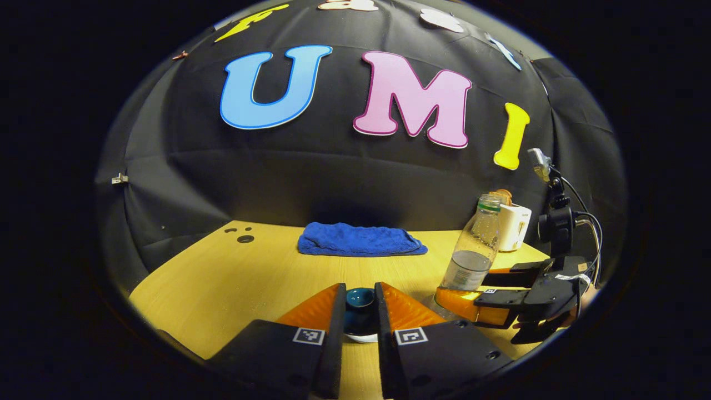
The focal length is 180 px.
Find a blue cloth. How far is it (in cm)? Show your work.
Location: (339, 239)
Opposite edges: (299, 237), (421, 242)
Size in the image = √((421 − 299)² + (242 − 237)²) = 122 px
True size ≈ 33.2 cm
Distance from the camera = focal length × true size / size in the image = 180 × 33.2 / 122 = 49.0 cm
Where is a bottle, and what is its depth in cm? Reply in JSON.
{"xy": [477, 243], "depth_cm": 17.6}
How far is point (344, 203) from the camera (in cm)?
54.7
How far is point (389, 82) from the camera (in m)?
0.39
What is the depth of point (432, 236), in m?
0.59
